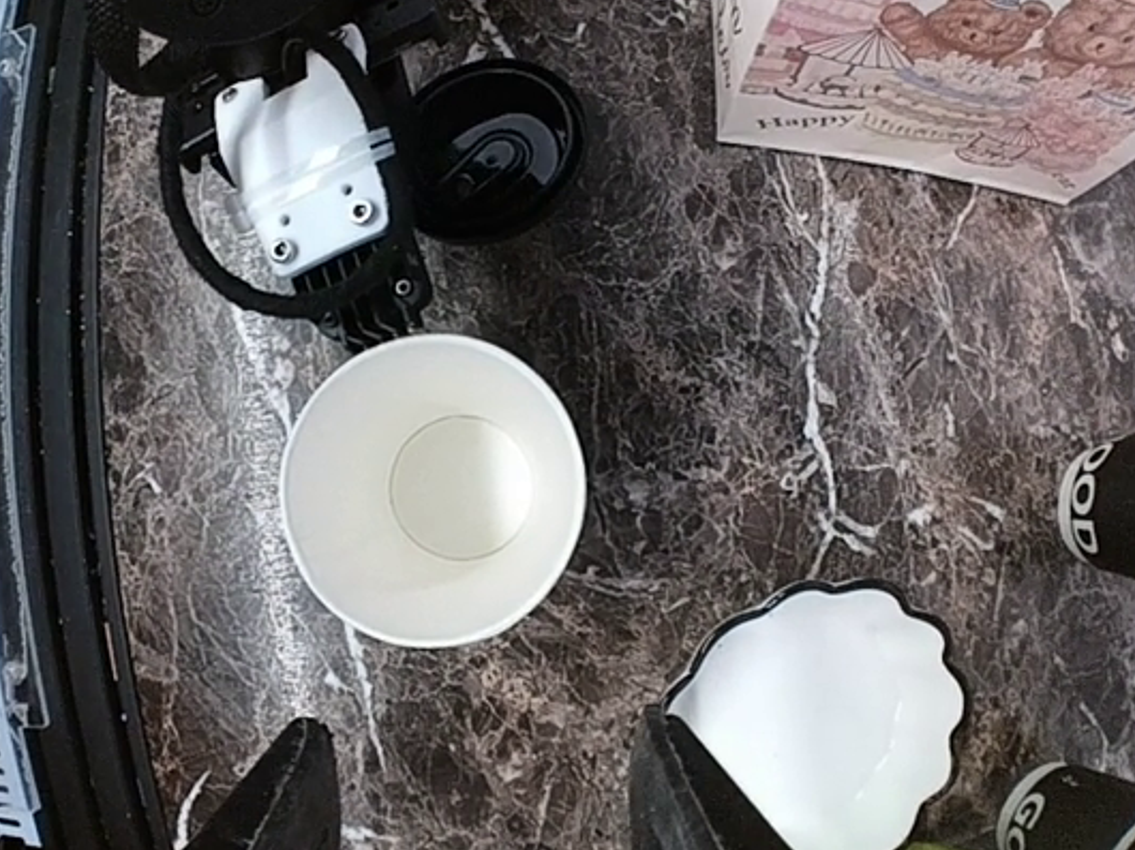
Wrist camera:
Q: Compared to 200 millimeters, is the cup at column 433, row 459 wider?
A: no
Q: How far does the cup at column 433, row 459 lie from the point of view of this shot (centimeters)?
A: approx. 31.0 centimeters
